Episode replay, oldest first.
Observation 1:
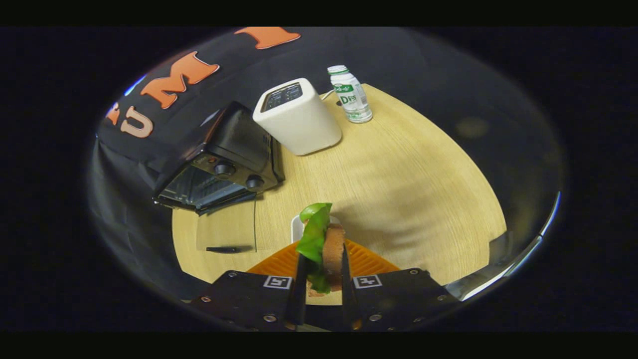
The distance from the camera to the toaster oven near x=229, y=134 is two hundred forty-four millimetres.
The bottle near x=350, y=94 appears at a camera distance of two hundred seventy-two millimetres.
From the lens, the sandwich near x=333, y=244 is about one hundred twenty-two millimetres away.
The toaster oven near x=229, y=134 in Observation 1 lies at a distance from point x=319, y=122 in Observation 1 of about one hundred sixty-five millimetres.
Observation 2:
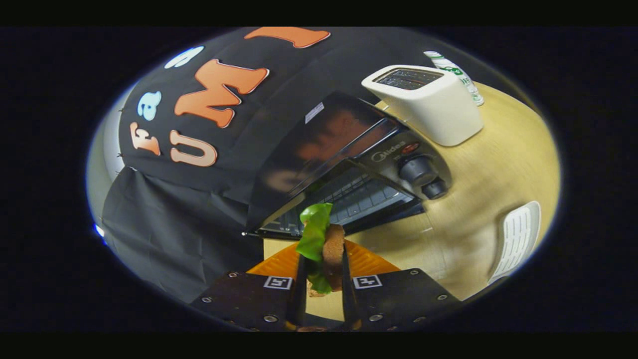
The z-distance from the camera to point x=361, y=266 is ninety-four millimetres.
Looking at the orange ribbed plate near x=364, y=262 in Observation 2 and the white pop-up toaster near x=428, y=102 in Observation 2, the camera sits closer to the orange ribbed plate.
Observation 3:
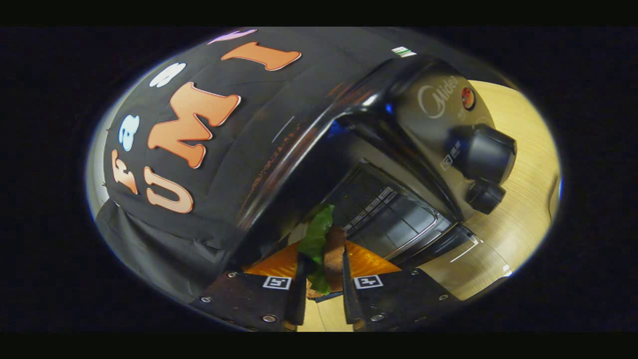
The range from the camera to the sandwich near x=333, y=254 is one hundred five millimetres.
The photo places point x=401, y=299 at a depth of forty-nine millimetres.
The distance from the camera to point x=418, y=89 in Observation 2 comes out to one hundred thirty-nine millimetres.
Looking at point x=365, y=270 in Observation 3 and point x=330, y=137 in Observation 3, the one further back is point x=365, y=270 in Observation 3.
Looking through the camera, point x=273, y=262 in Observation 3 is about ninety-four millimetres away.
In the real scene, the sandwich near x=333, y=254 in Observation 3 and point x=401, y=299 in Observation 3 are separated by sixty-three millimetres, point to point.
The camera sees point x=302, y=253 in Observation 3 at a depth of one hundred seven millimetres.
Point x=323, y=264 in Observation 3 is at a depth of one hundred five millimetres.
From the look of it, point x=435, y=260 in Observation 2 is one hundred seventy-four millimetres from the camera.
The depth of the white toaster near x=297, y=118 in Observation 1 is two hundred forty-seven millimetres.
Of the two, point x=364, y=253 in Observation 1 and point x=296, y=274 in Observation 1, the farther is point x=364, y=253 in Observation 1.
